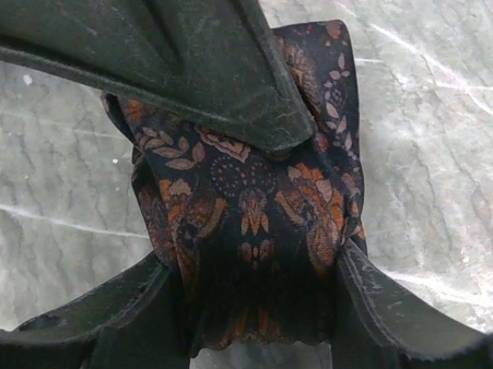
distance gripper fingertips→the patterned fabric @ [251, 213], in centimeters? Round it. Distance from the claw tips to the patterned fabric @ [251, 213] is estimated at 3 centimeters.
